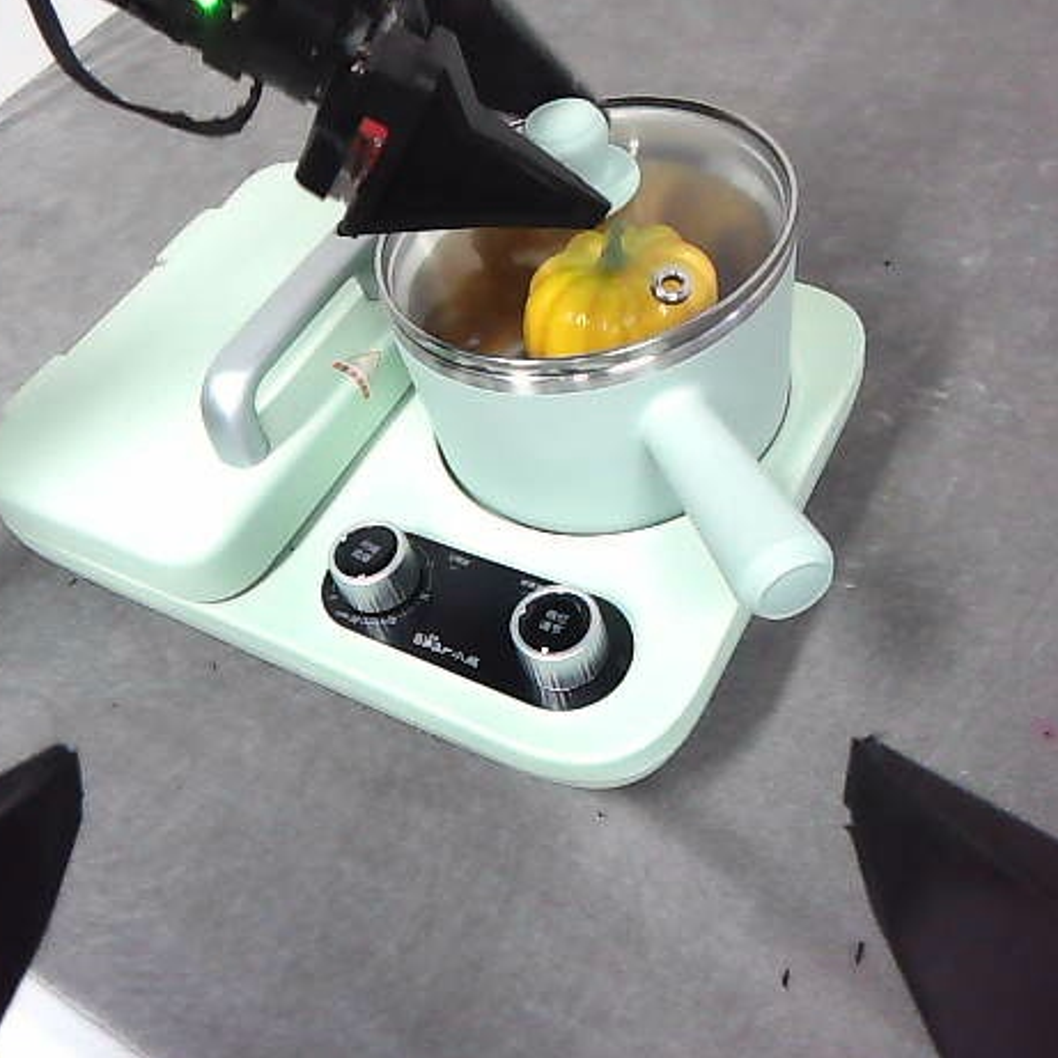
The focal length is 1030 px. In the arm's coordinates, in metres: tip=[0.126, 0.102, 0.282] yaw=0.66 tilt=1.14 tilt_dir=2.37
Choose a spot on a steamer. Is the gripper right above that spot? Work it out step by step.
Steamer: at (607, 439)
Spot straight below the gripper: below the picture
Offset right in the picture: about 0.009 m
Offset up in the picture: about 0.209 m
Picture right, in the arm's axes = (cos(yaw), sin(yaw)) = (cos(0.66), sin(0.66)) = (0.790, 0.613)
Picture up, in the arm's axes = (-sin(yaw), cos(yaw)) = (-0.613, 0.790)
Move = offset right * picture right + offset up * picture up = 0.009 * (0.790, 0.613) + 0.209 * (-0.613, 0.790) = (-0.121, 0.171) m
Target = tip + move = (0.126, 0.102) + (-0.121, 0.171) = (0.005, 0.273) m
Distance to move = sqrt((-0.121)^2 + 0.171^2) = 0.209 m
Lined up (within 0.02 m)? 0.209 >= 0.02, so no
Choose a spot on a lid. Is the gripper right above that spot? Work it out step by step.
Lid: at (719, 180)
Spot straight below the gripper: below the picture
Offset right in the picture: about 0.067 m
Offset up in the picture: about 0.300 m
Picture right, in the arm's axes = (cos(yaw), sin(yaw)) = (cos(0.66), sin(0.66)) = (0.790, 0.613)
Picture up, in the arm's axes = (-sin(yaw), cos(yaw)) = (-0.613, 0.790)
Move = offset right * picture right + offset up * picture up = 0.067 * (0.790, 0.613) + 0.300 * (-0.613, 0.790) = (-0.131, 0.278) m
Target = tip + move = (0.126, 0.102) + (-0.131, 0.278) = (-0.005, 0.380) m
Distance to move = sqrt((-0.131)^2 + 0.278^2) = 0.307 m
Lined up (within 0.02 m)? 0.307 >= 0.02, so no
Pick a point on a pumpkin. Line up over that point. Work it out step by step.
Pumpkin: at (607, 292)
Spot straight below the gripper: below the picture
Offset right in the picture: about 0.018 m
Offset up in the picture: about 0.290 m
Picture right, in the arm's axes = (cos(yaw), sin(yaw)) = (cos(0.66), sin(0.66)) = (0.790, 0.613)
Picture up, in the arm's axes = (-sin(yaw), cos(yaw)) = (-0.613, 0.790)
Move = offset right * picture right + offset up * picture up = 0.018 * (0.790, 0.613) + 0.290 * (-0.613, 0.790) = (-0.164, 0.240) m
Target = tip + move = (0.126, 0.102) + (-0.164, 0.240) = (-0.038, 0.342) m
Distance to move = sqrt((-0.164)^2 + 0.240^2) = 0.291 m
Lined up already (within 0.02 m)? 0.291 >= 0.02, so no
